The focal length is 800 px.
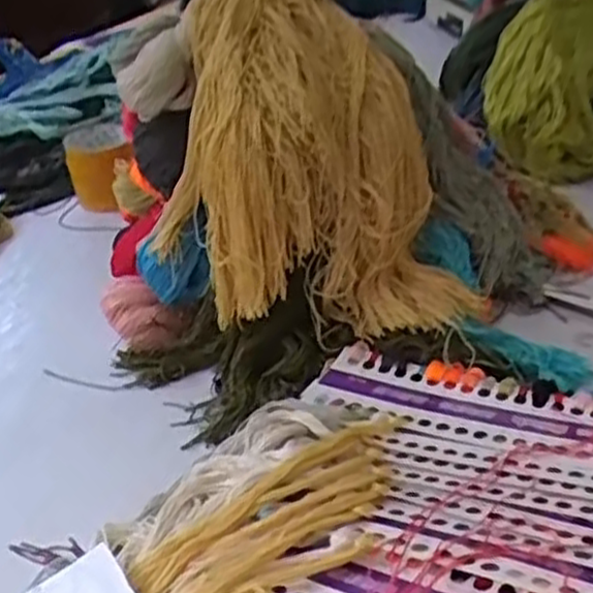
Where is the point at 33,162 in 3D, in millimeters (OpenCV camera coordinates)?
(-347, -177, 1062)

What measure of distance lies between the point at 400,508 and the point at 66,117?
32.74 inches

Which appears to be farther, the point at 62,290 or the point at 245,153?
the point at 62,290

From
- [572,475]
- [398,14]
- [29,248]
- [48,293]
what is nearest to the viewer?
[572,475]

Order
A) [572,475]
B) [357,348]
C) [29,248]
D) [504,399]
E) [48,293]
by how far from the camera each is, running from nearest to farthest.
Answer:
[572,475] < [504,399] < [357,348] < [48,293] < [29,248]

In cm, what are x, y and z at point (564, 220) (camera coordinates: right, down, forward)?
(30.1, -8.5, 90.6)

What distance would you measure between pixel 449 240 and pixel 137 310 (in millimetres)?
290

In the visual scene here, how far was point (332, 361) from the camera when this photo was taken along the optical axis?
2.194 feet

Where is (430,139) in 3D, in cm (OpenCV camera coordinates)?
(12.0, -14.1, 72.5)

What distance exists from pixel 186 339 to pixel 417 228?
0.740 feet

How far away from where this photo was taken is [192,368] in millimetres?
697

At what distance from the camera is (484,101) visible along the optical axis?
1.093m

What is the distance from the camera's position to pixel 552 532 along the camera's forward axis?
0.455m

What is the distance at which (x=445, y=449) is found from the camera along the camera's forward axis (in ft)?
1.800

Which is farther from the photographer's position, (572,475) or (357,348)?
(357,348)

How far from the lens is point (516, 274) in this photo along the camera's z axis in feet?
2.571

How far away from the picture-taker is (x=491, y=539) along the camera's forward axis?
1.484 feet

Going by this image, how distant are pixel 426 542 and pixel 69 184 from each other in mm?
757

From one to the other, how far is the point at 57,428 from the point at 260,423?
0.189 metres

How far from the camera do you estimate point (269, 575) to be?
448mm

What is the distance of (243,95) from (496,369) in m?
0.299

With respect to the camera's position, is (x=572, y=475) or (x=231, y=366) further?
(x=231, y=366)

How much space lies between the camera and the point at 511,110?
1.042 m
